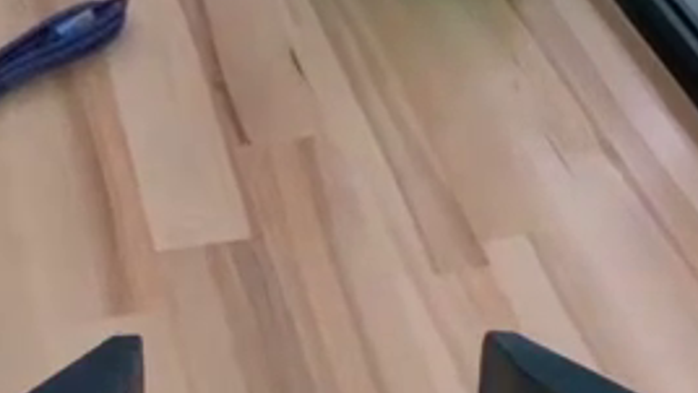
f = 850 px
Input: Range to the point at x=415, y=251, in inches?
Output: 14 inches
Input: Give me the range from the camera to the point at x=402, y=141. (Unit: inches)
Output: 16 inches
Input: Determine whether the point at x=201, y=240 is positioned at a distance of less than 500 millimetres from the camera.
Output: yes
